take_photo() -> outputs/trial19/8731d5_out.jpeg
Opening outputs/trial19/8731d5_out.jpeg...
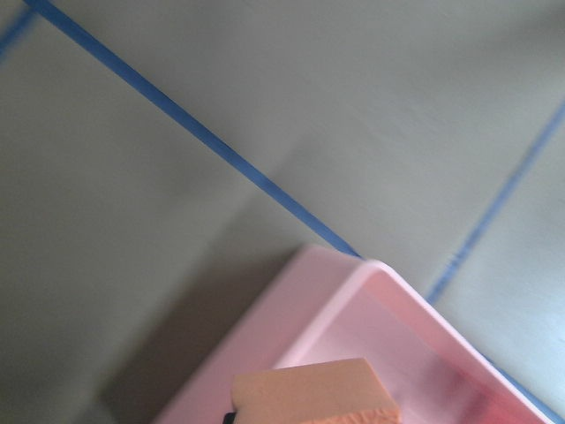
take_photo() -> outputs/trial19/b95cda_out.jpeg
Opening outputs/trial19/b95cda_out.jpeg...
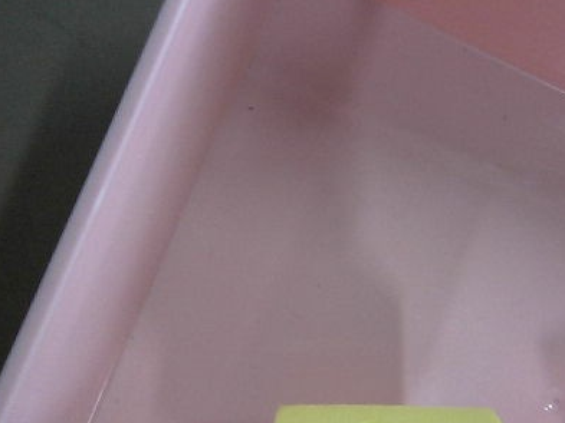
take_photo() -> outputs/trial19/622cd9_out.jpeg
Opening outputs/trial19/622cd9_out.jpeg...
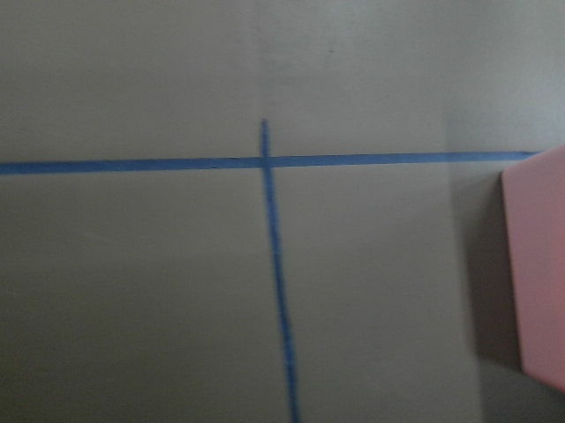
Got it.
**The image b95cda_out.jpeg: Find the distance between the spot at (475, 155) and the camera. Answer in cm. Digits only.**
24.3

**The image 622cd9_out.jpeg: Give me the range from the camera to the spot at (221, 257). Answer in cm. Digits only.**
35.7

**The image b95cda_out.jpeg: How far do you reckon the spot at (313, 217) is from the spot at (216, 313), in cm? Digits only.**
4.8

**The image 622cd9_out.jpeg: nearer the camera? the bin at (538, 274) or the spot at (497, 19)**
bin at (538, 274)

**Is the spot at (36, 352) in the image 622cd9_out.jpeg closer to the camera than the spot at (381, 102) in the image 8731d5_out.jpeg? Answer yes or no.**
Yes.

